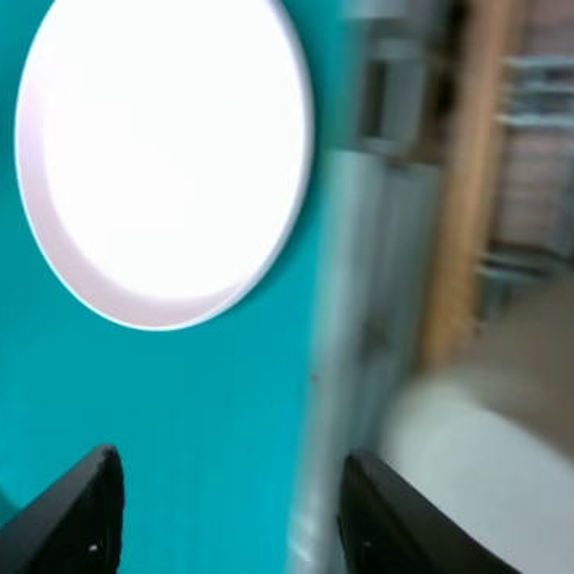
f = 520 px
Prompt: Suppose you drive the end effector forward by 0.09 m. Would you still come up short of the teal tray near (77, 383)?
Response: yep

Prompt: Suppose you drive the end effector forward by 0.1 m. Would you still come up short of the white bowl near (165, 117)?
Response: yep

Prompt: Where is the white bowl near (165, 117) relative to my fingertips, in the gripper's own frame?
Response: 0.035 m to the left, then 0.039 m up, then 0.210 m forward

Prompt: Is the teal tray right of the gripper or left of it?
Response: left

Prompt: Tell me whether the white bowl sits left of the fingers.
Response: yep

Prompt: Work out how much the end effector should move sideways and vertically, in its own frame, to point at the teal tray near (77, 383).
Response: 0.102 m to the left, then 0.129 m down

